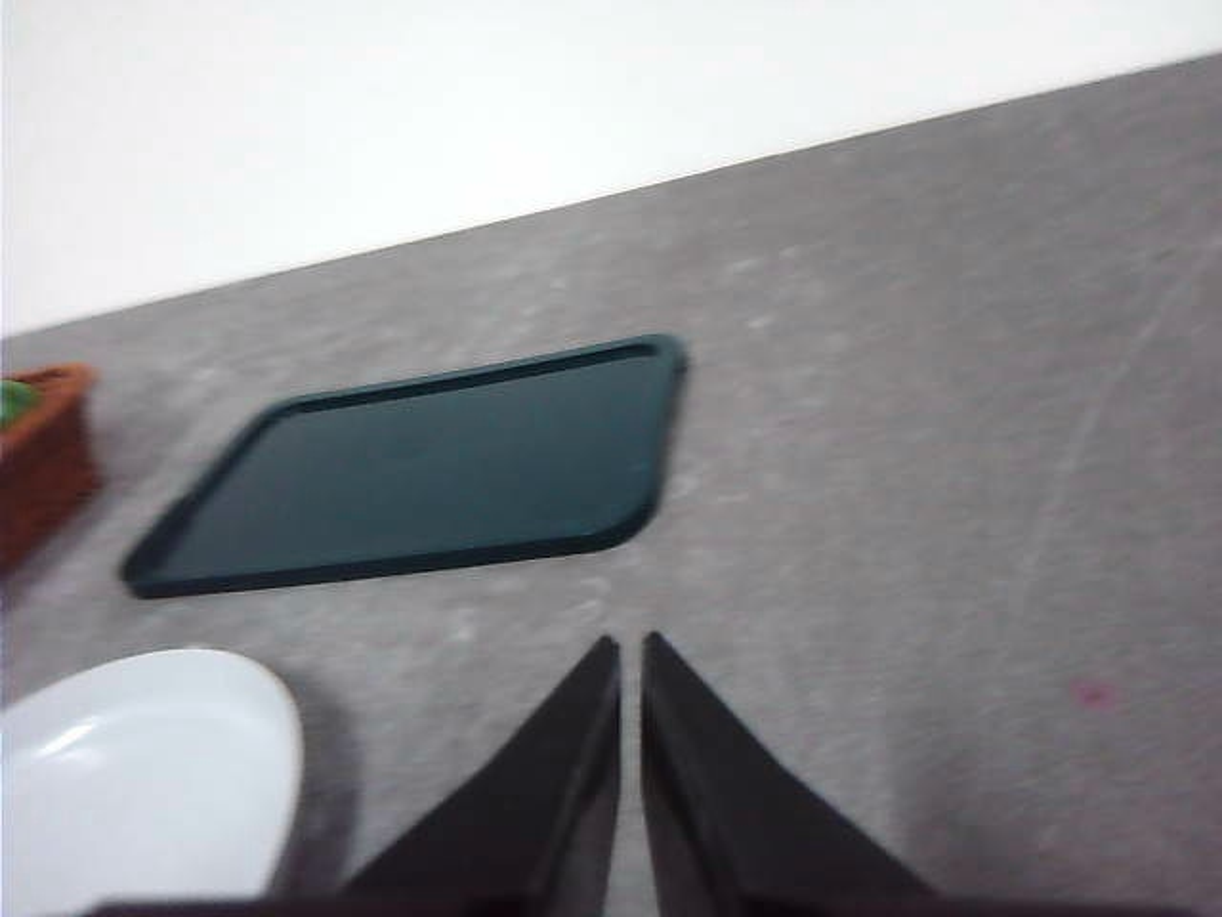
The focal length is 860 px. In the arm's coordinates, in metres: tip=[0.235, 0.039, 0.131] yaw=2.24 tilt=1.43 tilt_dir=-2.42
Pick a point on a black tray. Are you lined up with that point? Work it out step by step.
Black tray: at (430, 469)
Spot straight below the gripper: below the picture
Error right in the picture ≈ -0.133 m
Error up in the picture ≈ 0.267 m
Picture right, in the arm's axes = (cos(yaw), sin(yaw)) = (cos(2.24), sin(2.24)) = (-0.620, 0.784)
Picture up, in the arm's axes = (-sin(yaw), cos(yaw)) = (-0.784, -0.620)
Move = error right × picture right + error up × picture up = -0.133 × (-0.620, 0.784) + 0.267 × (-0.784, -0.620) = (-0.127, -0.270) m
Target = tip + move = (0.235, 0.039) + (-0.127, -0.270) = (0.108, -0.231) m
Distance to move = √((-0.127)² + (-0.270)²) = 0.298 m
Lined up (within 0.02 m)? 0.298 ≥ 0.02, so no
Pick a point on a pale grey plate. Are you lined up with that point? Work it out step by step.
Pale grey plate: at (134, 803)
Spot straight below the gripper: below the picture
Error right in the picture ≈ -0.209 m
Error up in the picture ≈ 0.100 m
Picture right, in the arm's axes = (cos(yaw), sin(yaw)) = (cos(2.24), sin(2.24)) = (-0.620, 0.784)
Picture up, in the arm's axes = (-sin(yaw), cos(yaw)) = (-0.784, -0.620)
Move = error right × picture right + error up × picture up = -0.209 × (-0.620, 0.784) + 0.100 × (-0.784, -0.620) = (0.051, -0.226) m
Target = tip + move = (0.235, 0.039) + (0.051, -0.226) = (0.286, -0.187) m
Distance to move = √(0.051² + (-0.226)²) = 0.232 m
Lined up (within 0.02 m)? 0.232 ≥ 0.02, so no
